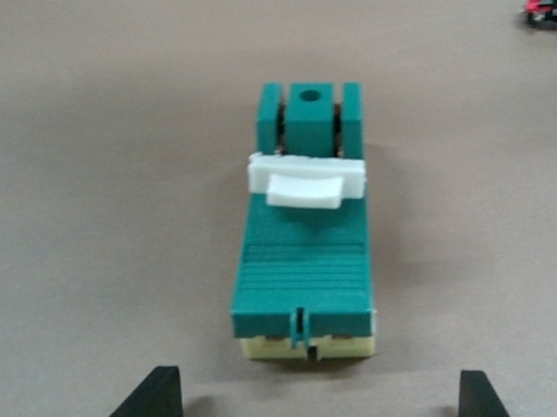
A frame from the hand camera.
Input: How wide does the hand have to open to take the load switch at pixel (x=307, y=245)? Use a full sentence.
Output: A gripper closing on the load switch at pixel (x=307, y=245) needs an opening of about 4.3 cm.
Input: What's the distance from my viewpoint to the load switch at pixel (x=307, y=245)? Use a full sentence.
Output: The load switch at pixel (x=307, y=245) appears at a camera distance of 16.0 cm.
